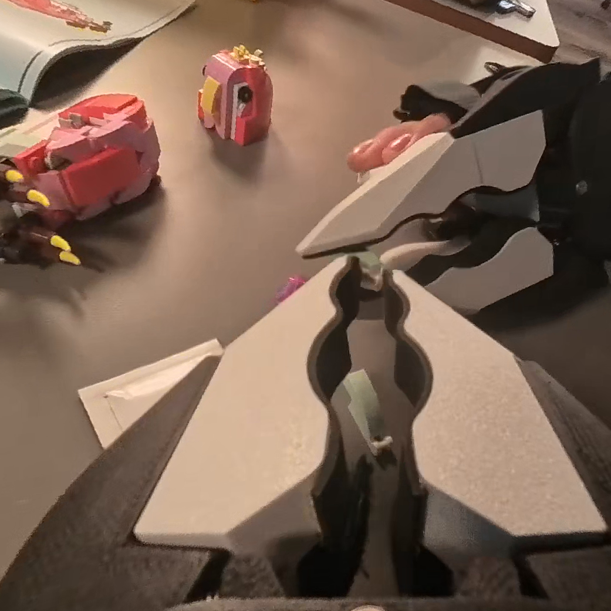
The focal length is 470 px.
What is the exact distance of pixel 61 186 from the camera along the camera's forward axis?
0.672ft

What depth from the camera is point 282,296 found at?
0.215 metres

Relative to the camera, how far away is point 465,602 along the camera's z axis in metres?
0.050

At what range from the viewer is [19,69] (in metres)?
0.273

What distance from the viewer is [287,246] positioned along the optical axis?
24.0 cm

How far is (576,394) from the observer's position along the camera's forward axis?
0.687 ft

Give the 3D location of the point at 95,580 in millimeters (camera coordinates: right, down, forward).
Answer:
(-25, 34, 63)

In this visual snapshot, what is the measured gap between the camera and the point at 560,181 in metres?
0.176

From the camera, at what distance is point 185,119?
0.293m

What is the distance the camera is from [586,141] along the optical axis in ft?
0.555

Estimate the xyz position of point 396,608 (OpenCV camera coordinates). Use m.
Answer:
(0.011, 0.034, 0.051)
